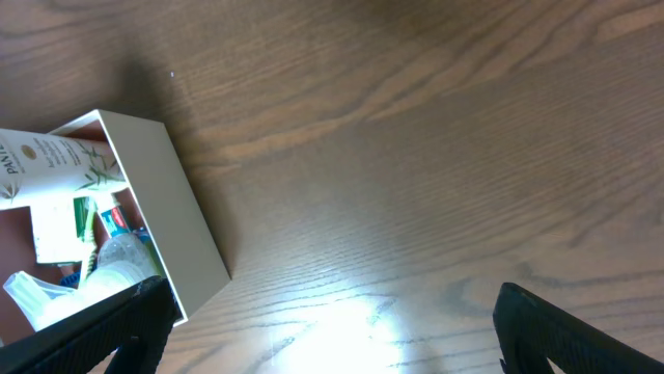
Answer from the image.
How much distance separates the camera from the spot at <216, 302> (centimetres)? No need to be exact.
37 cm.
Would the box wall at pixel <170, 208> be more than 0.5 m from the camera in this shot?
No.
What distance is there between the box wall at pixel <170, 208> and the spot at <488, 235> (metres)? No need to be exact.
0.31 m.
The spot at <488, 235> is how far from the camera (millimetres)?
334 mm.
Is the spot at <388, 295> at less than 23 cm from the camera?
No.
